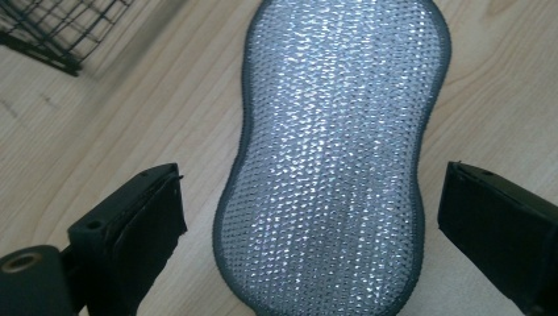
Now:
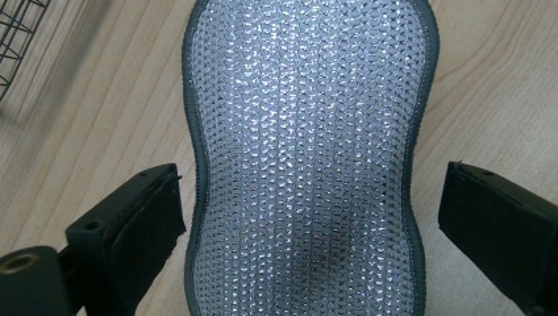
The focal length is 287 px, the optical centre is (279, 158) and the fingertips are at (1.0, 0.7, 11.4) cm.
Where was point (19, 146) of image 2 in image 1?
[91, 95]
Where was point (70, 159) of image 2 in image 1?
[132, 111]
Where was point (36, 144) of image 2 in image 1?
[106, 94]
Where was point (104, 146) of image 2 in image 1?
[163, 104]
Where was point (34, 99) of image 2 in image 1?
[113, 59]
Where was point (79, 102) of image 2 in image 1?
[150, 65]
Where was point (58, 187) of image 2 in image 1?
[116, 134]
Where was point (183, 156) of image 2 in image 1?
[229, 120]
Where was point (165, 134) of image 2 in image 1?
[217, 100]
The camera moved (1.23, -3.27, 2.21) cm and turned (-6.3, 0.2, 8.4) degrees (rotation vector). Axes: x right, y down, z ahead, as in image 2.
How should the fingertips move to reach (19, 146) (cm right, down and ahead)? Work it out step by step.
Match in image 1: (91, 95)
Lens distortion: small
With the camera's turn undone = (91, 95) rotated by (6.3, -0.2, -8.4) degrees = (75, 90)
Shift in x = 75 - 19 = 56 px
Pixels from centre = 75 - 279 = -204 px
Depth = (focal length · move right - pixels from centre · move ahead) / shift = (287 · 1.23 - (-204) · 2.21) / 56 = (353.01 - (-450.84)) / 56 = 803.85 / 56 = 14.4 cm
Right of the camera ≈ -13.2 cm
Down from the camera ≈ -0.6 cm
Offset = (right, down, depth) - fingertips = (-13.2, -0.6, 14.4) - (1.0, 0.7, 11.4) = (-14.2, -1.3, 3.0) cm
Between the fingers? no
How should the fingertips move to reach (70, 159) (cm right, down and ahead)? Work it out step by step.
Match in image 1: (132, 111)
Lens distortion: small
With the camera's turn undone = (132, 111) rotated by (6.3, -0.2, -8.4) degrees = (120, 101)
Shift in y = 101 - 159 = -58 px
Pixels from centre = 101 - 158 = -57 px
Depth = (focal length · move down - pixels from centre · move ahead) / shift = (287 · (-3.27) - (-57) · 2.21) / (-58) = (-938.49 - (-125.97)) / (-58) = -812.52 / (-58) = 14.0 cm
Right of the camera = (x - centre x) · depth / focal length = (70 - 279) · 14.0 / 287 = -10.2 cm
Down from the camera = (y - centre y) · depth / focal length = (159 - 158) · 14.0 / 287 = 0.0 cm
Offset = (right, down, depth) - fingertips = (-10.2, 0.0, 14.0) - (1.0, 0.7, 11.4) = (-11.2, -0.7, 2.6) cm
Between the fingers? no
